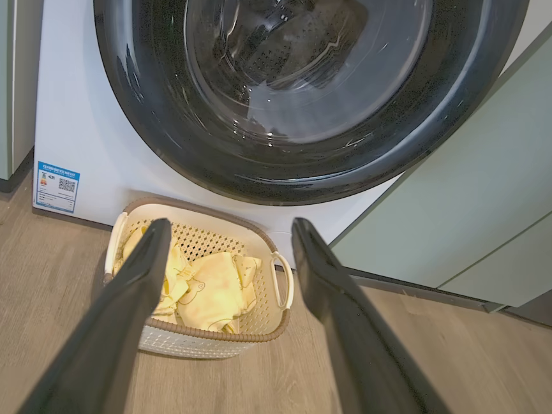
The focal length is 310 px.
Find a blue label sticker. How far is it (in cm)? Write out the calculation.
Pixel: (58, 180)
Opposite edges: (36, 183), (76, 191)
Size in the image = sqrt((76 - 36)^2 + (191 - 183)^2) = 41 px
True size: about 7.3 cm
Depth = focal length * true size / size in the image = 310 * 7.3 / 41 = 55.2 cm
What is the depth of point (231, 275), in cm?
59.8
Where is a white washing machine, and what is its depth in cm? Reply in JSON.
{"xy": [256, 80], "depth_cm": 45.0}
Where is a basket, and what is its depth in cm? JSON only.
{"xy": [208, 231], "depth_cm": 62.7}
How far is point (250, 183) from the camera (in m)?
0.496
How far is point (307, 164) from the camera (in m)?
0.485
